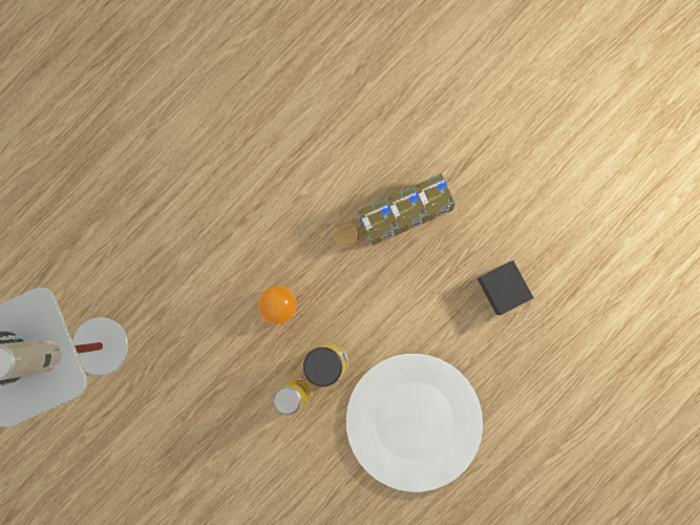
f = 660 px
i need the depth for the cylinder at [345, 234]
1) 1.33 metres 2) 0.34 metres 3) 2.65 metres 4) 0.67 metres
1
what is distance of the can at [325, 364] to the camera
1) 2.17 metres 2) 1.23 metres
2
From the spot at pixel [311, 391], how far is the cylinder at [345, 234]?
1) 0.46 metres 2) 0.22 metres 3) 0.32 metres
3
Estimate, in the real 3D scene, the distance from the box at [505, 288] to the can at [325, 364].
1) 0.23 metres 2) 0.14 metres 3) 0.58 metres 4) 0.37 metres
4
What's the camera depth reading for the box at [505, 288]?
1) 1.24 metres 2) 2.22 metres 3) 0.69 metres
1
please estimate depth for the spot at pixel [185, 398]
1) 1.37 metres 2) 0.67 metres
1
